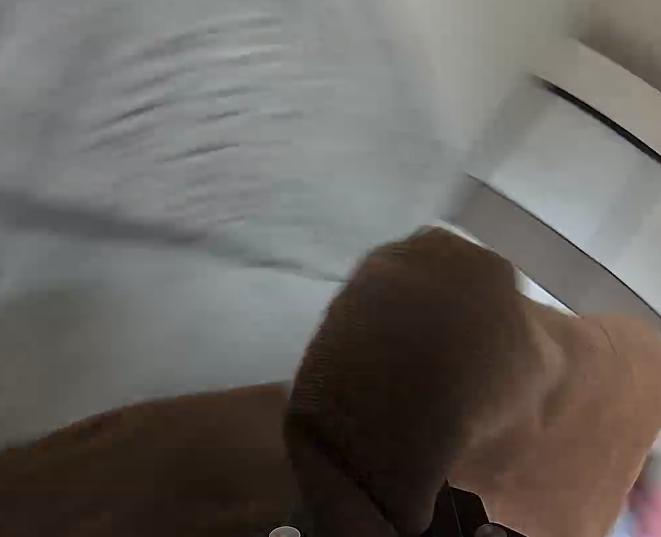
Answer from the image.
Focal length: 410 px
For point (109,157) versus point (652,293), closer to the camera is point (109,157).
The depth of point (218,145) is 60.0 cm.
The camera is separated from point (235,294) by 62.9 cm.
In camera coordinates, point (341,239) has a depth of 107.6 cm.
